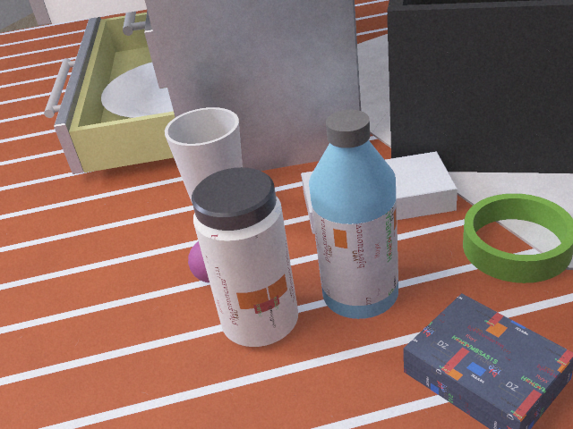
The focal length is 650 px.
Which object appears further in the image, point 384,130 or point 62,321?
point 384,130

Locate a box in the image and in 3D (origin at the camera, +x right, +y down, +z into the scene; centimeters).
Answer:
(489, 365), at (13.6, 10.1, 43.2)

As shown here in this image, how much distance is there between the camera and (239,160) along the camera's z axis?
0.598 m

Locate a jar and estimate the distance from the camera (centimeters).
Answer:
(246,255), 44.4 centimeters

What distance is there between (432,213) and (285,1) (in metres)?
0.240

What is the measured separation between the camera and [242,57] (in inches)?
24.65

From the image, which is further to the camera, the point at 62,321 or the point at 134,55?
the point at 134,55

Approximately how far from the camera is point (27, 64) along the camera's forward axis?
1.025 metres

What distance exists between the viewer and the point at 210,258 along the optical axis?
45.5 centimetres

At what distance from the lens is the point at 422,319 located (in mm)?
508

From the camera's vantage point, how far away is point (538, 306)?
50.4 cm

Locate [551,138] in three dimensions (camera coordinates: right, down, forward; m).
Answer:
(0.252, -0.072, 0.611)

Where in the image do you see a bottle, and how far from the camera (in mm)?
(354, 220), 456 mm

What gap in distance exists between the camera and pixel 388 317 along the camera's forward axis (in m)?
0.514

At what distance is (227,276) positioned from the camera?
1.502 ft

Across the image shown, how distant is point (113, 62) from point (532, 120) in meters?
0.599

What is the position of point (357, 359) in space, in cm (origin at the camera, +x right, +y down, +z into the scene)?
(5.3, 10.9, 48.5)

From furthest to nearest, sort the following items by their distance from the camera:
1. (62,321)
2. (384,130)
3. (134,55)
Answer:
(134,55)
(384,130)
(62,321)

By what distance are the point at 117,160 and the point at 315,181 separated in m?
0.320

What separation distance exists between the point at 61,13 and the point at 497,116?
0.419m
